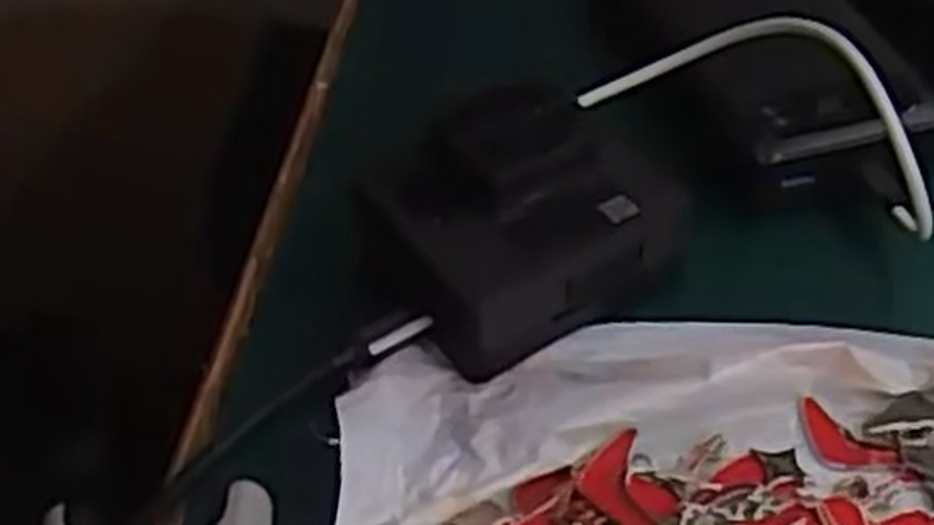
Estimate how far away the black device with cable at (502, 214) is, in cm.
37.9
